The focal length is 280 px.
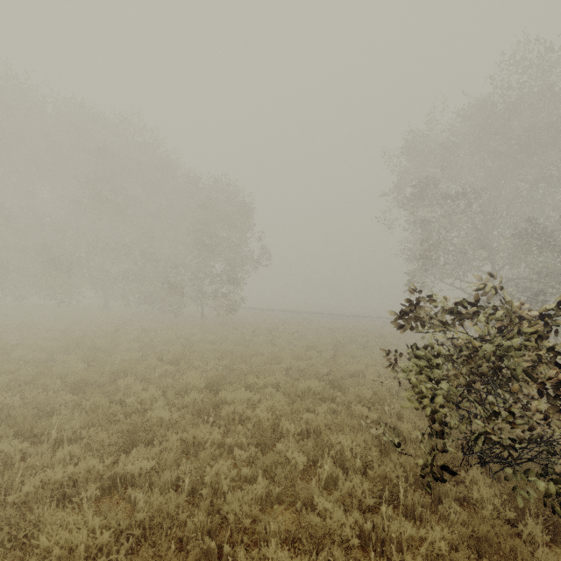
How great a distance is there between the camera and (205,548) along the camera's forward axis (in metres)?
3.47

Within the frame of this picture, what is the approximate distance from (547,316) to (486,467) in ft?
12.2

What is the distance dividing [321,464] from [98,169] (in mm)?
23097

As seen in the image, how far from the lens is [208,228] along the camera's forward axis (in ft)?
71.0

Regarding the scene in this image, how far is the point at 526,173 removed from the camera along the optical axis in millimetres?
15750

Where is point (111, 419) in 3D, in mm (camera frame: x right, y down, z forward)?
(-3699, 3045, 6148)

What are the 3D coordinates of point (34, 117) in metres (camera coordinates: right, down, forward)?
(-17.30, -11.50, 19.73)

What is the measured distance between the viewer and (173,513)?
363cm

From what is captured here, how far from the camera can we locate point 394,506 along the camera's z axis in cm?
462

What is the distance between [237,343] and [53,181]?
2015 cm

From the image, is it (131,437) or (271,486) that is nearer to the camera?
(271,486)

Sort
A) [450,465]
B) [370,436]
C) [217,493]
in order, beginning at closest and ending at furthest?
[217,493] → [450,465] → [370,436]

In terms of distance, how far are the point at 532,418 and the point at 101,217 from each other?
23.3 metres

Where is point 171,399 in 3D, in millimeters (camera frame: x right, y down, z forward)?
(-2886, 3141, 7418)

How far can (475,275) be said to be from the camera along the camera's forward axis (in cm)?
504

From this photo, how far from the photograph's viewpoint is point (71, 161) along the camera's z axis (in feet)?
69.5

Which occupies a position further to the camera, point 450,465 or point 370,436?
point 370,436

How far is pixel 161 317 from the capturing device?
75.7 feet

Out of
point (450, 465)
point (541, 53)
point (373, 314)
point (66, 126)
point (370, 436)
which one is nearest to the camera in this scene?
point (450, 465)

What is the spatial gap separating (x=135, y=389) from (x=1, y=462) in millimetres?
3233

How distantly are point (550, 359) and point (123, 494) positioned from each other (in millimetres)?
6487

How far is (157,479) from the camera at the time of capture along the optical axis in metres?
4.36

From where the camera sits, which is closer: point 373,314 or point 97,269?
point 97,269
